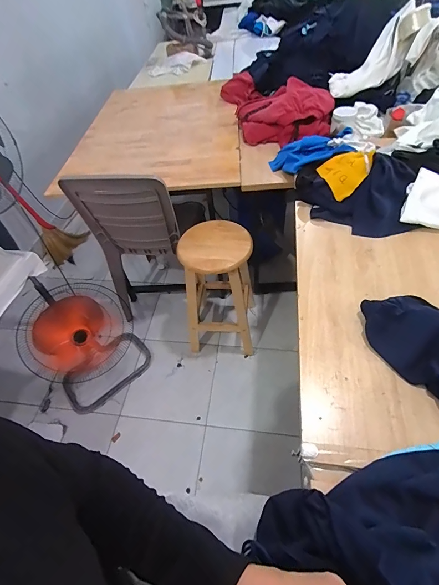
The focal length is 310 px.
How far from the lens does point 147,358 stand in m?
1.643

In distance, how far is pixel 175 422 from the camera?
4.701 feet

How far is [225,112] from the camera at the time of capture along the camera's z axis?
5.530 ft

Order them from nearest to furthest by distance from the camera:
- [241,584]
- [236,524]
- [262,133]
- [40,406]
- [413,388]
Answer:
[241,584] < [236,524] < [413,388] < [262,133] < [40,406]

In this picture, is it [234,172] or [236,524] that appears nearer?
[236,524]

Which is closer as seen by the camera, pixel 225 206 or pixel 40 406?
pixel 40 406

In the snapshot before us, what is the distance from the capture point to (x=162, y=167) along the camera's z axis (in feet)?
4.729

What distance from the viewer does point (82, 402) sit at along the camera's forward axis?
153.2cm

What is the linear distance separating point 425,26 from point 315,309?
1306 millimetres

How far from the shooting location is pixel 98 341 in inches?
60.29

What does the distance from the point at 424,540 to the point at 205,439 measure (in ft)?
3.406

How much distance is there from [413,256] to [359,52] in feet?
4.488

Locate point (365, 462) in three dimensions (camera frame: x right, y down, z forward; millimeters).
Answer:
(248, 291, 532)

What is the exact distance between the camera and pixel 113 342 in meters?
1.668

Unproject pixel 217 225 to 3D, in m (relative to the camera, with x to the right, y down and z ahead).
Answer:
(-0.008, -0.284, 1.317)

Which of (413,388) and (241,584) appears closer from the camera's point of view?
(241,584)

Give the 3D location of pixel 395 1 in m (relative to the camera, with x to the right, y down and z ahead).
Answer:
(0.796, -1.315, 1.412)

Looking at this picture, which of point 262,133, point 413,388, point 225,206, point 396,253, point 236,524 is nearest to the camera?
point 236,524

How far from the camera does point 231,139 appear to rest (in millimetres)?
1480

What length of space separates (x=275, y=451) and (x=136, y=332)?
94.3 cm

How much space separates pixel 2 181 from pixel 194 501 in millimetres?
1272

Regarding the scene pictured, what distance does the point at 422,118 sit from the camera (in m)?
1.184

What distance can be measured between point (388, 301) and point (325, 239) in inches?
11.56
